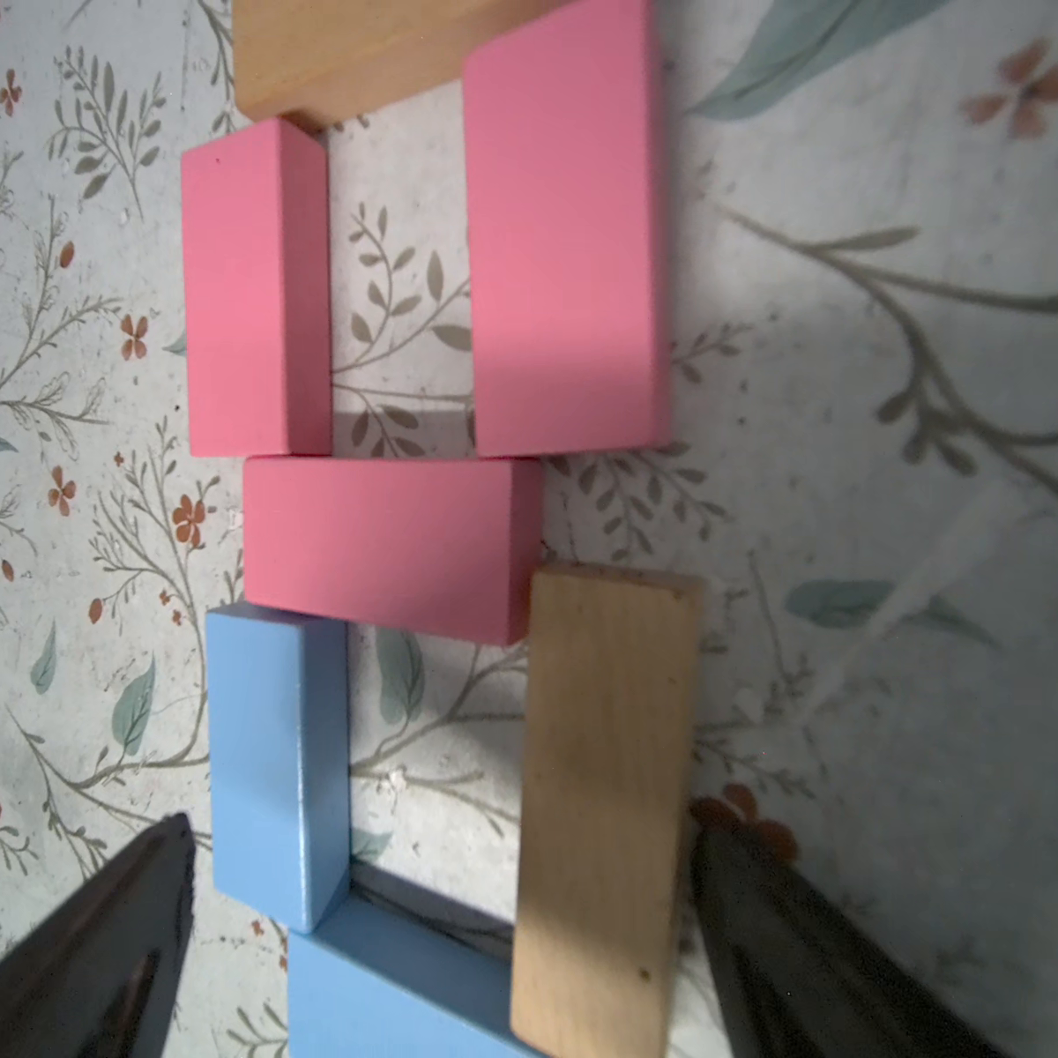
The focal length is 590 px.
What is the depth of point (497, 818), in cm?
11.6
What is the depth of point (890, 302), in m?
0.082
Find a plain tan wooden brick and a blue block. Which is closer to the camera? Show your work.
Plain tan wooden brick: pixel (615, 622), depth ≈ 8.8 cm
Blue block: pixel (275, 655), depth ≈ 12.1 cm
Compare the depths: 8.8 < 12.1
Closer: plain tan wooden brick
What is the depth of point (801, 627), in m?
0.089
